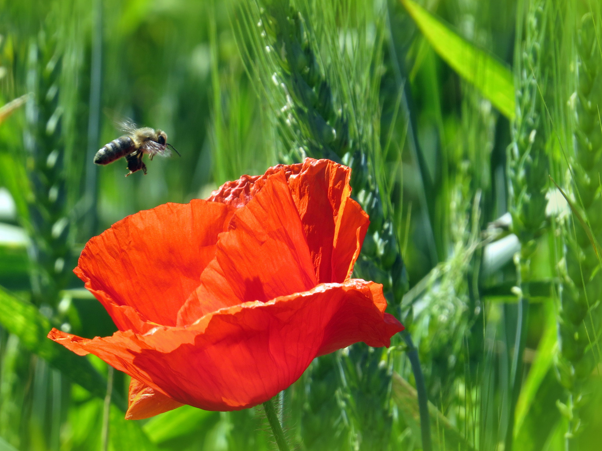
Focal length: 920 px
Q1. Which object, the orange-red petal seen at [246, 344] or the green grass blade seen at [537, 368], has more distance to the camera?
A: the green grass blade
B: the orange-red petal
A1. A

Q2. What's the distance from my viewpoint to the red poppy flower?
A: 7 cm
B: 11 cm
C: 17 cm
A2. C

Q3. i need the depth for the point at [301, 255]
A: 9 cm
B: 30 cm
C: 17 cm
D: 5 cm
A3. C

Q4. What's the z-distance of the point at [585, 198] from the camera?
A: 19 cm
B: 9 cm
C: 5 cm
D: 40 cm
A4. A

